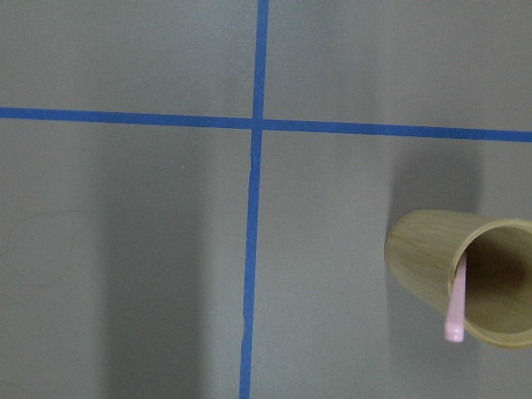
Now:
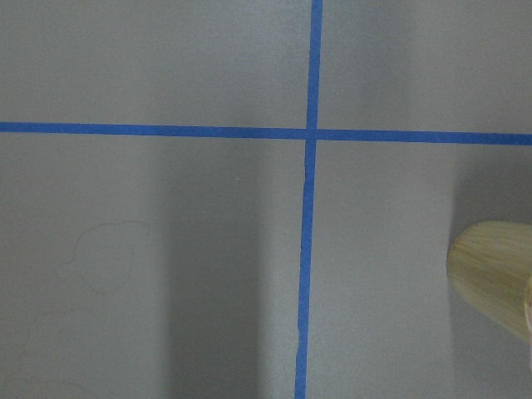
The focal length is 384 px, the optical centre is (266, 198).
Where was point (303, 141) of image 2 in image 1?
[249, 131]
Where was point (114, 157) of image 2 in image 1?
[51, 143]
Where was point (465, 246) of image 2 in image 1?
[400, 233]
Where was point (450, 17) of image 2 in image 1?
[390, 14]
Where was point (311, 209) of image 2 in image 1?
[257, 199]
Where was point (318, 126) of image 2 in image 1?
[264, 116]
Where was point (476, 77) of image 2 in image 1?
[413, 73]
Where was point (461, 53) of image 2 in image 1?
[400, 50]
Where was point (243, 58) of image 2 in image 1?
[189, 45]
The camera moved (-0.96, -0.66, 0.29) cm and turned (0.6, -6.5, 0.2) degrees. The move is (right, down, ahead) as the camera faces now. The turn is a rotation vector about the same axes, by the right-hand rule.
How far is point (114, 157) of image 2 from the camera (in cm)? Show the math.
Match in image 1: (51, 143)
Lens distortion: small
Without the rotation = (51, 143) rotated by (-0.6, 6.5, -0.2) degrees = (105, 151)
Disparity in x = 105 - 114 = -9 px, too small to triangulate
Depth by eye ~ 37.1 cm
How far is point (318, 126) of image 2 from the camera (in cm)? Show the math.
Match in image 1: (264, 116)
Lens distortion: small
Without the rotation = (264, 116) rotated by (-0.6, 6.5, -0.2) degrees = (307, 120)
Disparity in x = 307 - 318 = -11 px
Pixels from centre = 307 - 266 = 41 px
Depth = (focal length * move right - pixels from centre * move ahead) / disparity = (384 * (-0.96) - 41 * 0.29) / (-11) = (-368.64 - 11.89) / (-11) = -380.53 / (-11) = 34.6 cm
